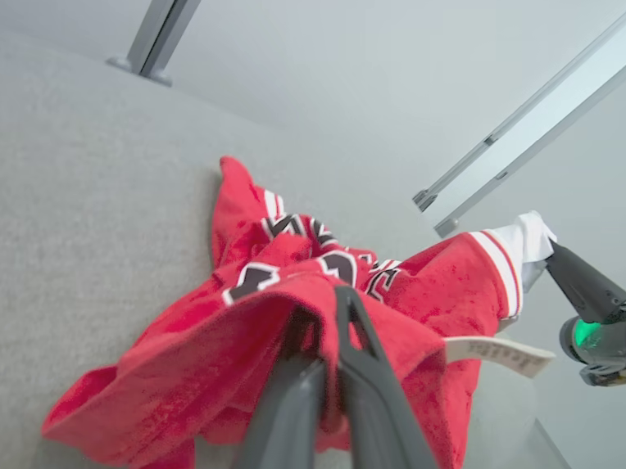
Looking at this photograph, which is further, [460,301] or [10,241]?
[460,301]

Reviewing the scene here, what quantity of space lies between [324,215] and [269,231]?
18.2 centimetres

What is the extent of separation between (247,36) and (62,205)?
603mm

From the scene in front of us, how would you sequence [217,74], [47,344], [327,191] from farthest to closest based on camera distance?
[217,74]
[327,191]
[47,344]

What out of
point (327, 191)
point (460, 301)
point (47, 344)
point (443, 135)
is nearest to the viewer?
point (47, 344)

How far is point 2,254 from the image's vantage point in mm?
197

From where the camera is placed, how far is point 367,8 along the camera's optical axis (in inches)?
30.75

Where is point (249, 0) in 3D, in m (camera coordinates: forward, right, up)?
(0.691, -0.103, 0.383)

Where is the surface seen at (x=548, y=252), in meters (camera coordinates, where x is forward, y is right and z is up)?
(0.294, 0.180, -0.013)

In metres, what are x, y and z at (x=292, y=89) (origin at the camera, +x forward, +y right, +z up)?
(0.859, -0.042, 0.298)

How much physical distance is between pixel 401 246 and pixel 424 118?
25.44 inches

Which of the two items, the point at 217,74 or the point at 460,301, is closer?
the point at 460,301

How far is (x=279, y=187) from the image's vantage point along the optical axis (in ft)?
1.378

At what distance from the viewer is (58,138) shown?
0.890 feet

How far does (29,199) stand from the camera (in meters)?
0.227

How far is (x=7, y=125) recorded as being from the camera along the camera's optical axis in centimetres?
25.3

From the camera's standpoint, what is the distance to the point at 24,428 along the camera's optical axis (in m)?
0.159

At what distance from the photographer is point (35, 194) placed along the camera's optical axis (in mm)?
231

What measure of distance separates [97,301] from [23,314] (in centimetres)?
3.4

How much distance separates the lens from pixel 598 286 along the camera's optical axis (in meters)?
0.275

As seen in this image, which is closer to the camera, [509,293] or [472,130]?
[509,293]

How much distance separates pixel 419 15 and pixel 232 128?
1.943ft
